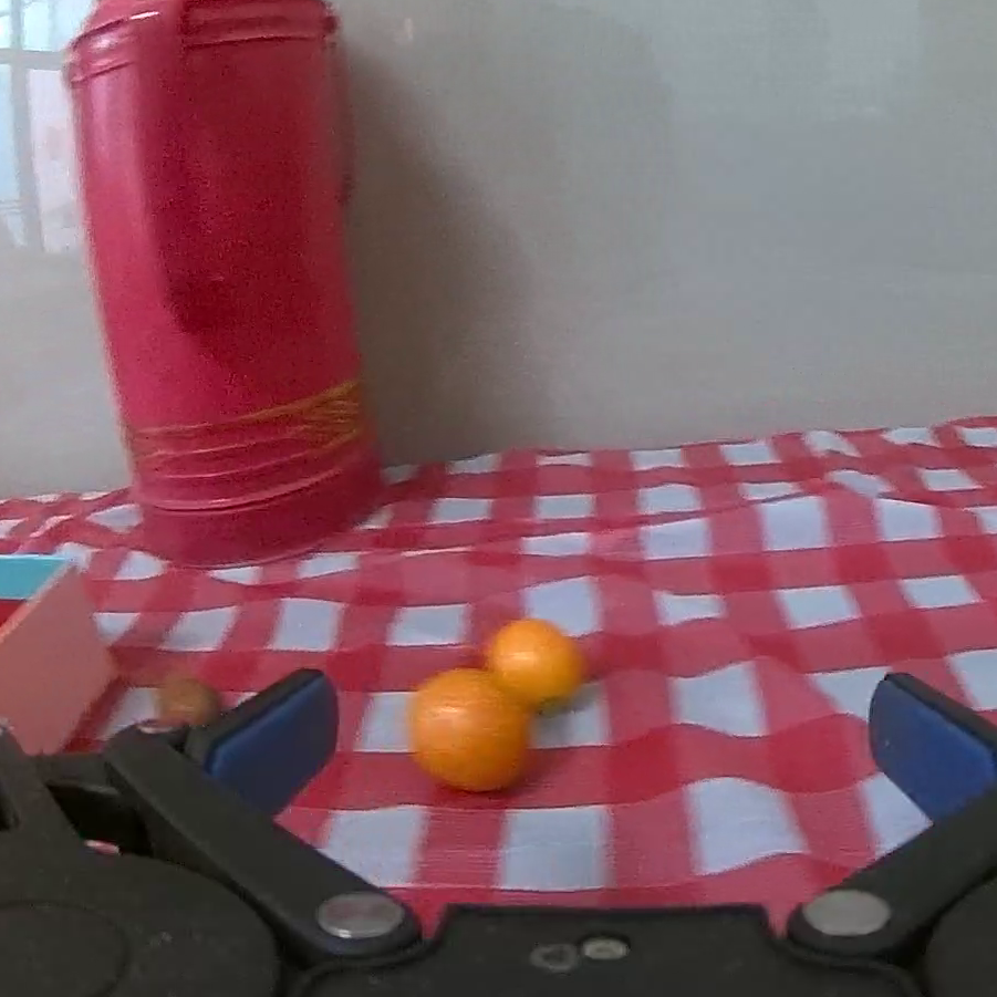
To pick up the orange at 464,725, how wide is it across?
approx. 3.6cm
What depth does the camera see the orange at 464,725 at?
approx. 22.9cm
